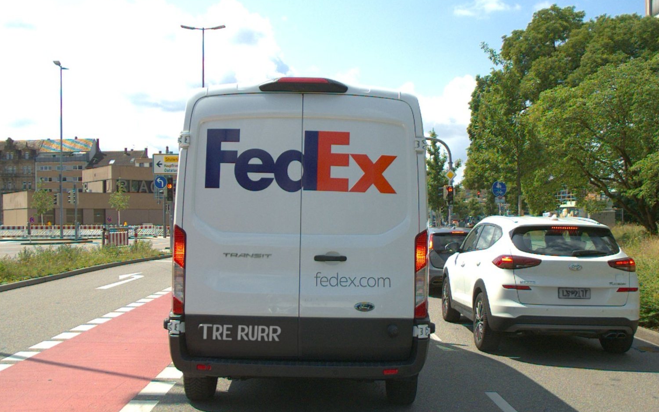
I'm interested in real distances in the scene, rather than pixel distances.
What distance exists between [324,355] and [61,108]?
5189 cm

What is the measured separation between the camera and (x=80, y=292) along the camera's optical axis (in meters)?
14.6

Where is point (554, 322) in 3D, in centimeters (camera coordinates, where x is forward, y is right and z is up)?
(806, 257, -127)

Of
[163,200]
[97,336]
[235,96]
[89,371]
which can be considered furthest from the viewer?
[163,200]

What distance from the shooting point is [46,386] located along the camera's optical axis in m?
6.49

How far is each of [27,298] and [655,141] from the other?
79.6 ft

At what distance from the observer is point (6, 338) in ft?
29.5

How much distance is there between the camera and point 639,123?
29.3m

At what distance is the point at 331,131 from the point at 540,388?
3.34 metres

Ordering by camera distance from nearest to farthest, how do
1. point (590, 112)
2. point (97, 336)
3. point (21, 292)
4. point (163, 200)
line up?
point (97, 336) → point (21, 292) → point (590, 112) → point (163, 200)

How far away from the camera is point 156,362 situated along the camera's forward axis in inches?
303

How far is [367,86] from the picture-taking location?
5.30 metres

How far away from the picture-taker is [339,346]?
16.7 ft

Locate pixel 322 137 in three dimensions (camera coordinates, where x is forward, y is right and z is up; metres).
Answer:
(5.22, -0.05, 0.48)

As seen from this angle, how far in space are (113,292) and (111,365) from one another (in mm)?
7865

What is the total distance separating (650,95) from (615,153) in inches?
189

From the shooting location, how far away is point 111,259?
893 inches

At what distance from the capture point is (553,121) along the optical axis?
3323 cm

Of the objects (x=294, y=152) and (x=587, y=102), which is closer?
(x=294, y=152)

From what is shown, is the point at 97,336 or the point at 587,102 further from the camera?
the point at 587,102

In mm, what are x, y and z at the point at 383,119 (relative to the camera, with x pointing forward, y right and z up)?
(5299, 405, 615)

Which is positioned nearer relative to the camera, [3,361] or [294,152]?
[294,152]

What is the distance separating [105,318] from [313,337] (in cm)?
690
